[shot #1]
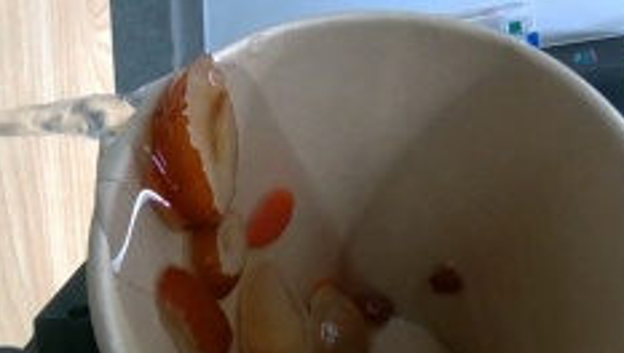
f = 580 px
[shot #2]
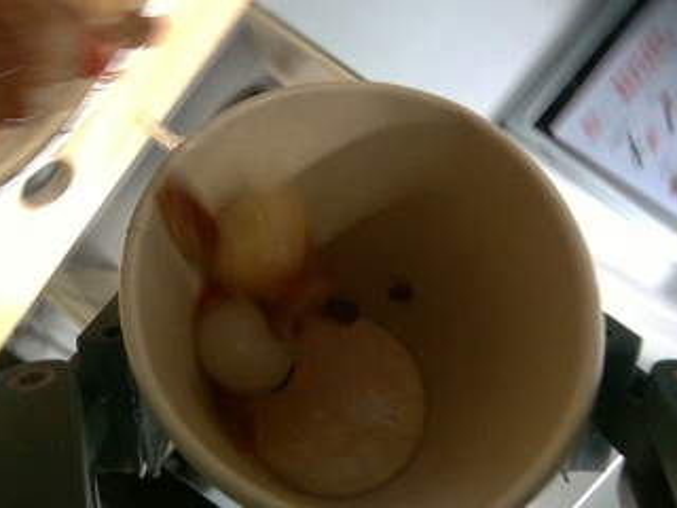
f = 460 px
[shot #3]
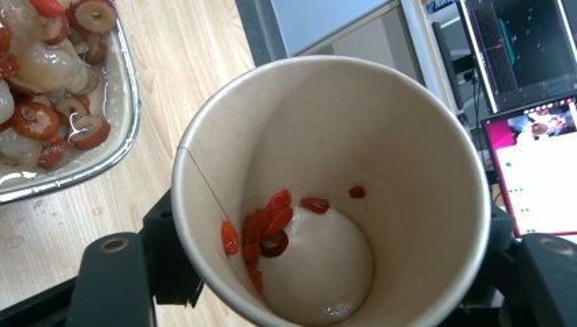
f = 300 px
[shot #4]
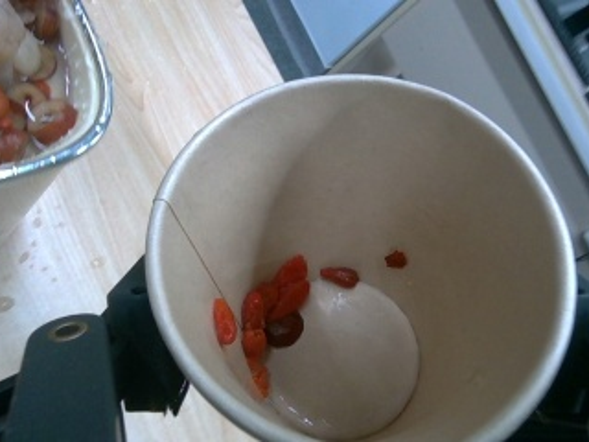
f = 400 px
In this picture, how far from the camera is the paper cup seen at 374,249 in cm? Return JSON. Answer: {"value_cm": 13.3}
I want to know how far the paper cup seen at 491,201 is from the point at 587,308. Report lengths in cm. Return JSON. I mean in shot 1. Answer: {"value_cm": 2.6}
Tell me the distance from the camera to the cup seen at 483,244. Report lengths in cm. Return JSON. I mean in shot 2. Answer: {"value_cm": 9.6}
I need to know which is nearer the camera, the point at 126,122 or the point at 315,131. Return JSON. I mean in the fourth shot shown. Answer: {"value": "point at 315,131"}
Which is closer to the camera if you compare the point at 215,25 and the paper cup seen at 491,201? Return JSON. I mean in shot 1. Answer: {"value": "paper cup seen at 491,201"}
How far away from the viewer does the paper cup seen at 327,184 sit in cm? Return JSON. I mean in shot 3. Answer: {"value_cm": 13.7}
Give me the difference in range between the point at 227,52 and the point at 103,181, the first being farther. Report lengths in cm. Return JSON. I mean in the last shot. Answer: {"value_cm": 13.4}
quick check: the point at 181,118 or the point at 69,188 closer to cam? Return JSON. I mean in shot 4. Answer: {"value": "point at 69,188"}
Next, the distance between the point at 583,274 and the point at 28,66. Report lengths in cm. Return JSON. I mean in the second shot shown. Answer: {"value_cm": 11.2}
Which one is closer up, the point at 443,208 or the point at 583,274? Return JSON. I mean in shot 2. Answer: {"value": "point at 583,274"}
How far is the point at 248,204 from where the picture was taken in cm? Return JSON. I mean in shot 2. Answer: {"value_cm": 9.5}
